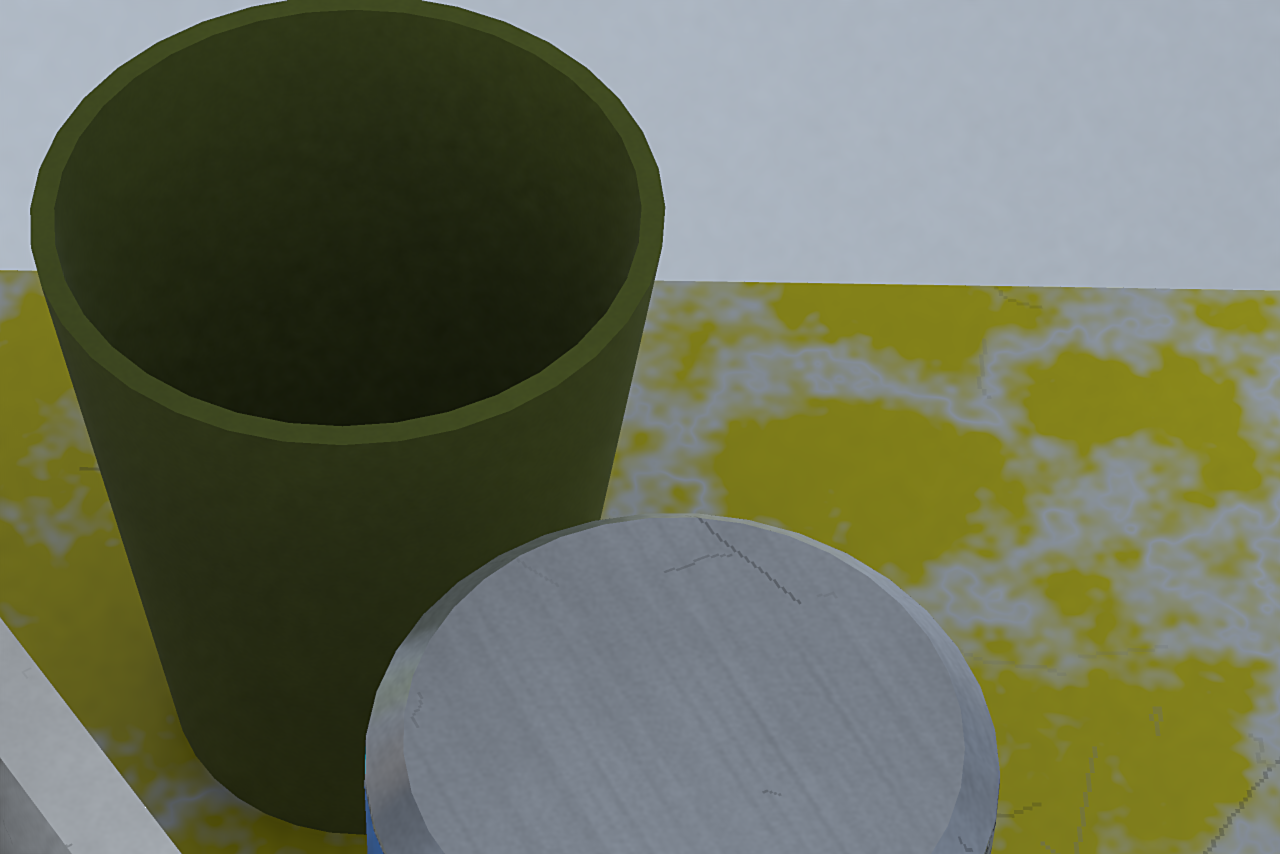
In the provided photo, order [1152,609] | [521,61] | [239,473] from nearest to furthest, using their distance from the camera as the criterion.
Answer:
1. [239,473]
2. [521,61]
3. [1152,609]

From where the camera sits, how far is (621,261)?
49.5 centimetres

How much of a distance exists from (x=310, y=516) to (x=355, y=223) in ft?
0.238

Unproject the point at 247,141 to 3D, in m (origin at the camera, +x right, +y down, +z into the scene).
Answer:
(-0.053, -0.038, 0.514)

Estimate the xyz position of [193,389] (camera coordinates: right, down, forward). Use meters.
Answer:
(-0.062, -0.005, 0.532)

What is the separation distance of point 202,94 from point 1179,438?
0.169 m

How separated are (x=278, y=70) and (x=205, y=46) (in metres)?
0.012

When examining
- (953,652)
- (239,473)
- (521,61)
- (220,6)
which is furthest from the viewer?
(220,6)

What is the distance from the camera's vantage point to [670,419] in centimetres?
58.7

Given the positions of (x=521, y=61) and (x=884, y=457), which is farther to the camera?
(x=884, y=457)

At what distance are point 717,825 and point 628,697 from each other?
18mm

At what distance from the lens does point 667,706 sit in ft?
1.300

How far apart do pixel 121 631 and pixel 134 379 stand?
4.08 inches

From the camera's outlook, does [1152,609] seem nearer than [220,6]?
Yes

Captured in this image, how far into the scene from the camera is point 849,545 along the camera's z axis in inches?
22.48

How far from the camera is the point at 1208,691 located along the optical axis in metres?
0.554

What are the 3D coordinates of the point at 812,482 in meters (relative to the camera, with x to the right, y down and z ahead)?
(0.026, 0.008, 0.579)

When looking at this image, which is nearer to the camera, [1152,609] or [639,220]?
[639,220]

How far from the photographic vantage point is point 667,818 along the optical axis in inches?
15.23

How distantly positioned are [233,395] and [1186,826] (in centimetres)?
14.7

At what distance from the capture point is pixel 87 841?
0.386 meters

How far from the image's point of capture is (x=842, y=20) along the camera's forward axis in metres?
1.557

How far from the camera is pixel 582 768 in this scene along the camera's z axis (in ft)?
1.282
